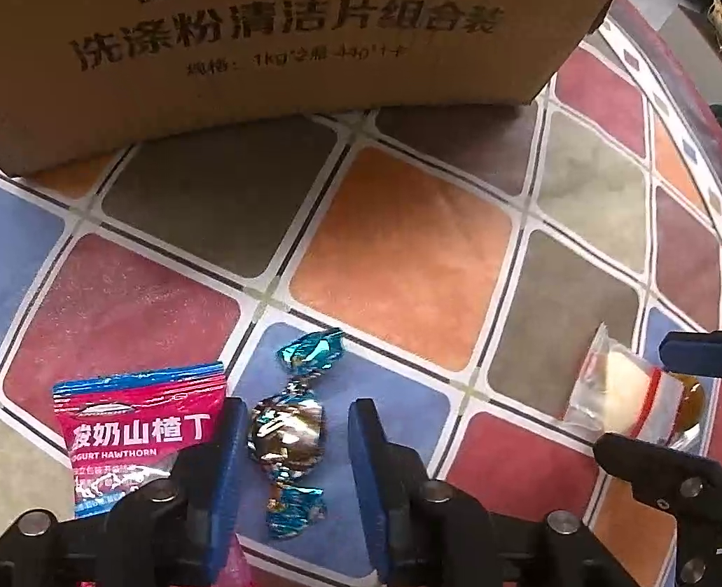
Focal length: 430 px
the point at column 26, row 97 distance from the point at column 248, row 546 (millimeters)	156
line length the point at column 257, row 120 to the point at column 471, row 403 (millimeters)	130
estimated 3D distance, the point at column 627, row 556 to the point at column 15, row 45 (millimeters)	285
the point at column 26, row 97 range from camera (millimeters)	91
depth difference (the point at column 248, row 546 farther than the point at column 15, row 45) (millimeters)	43
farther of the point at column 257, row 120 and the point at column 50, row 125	point at column 257, row 120
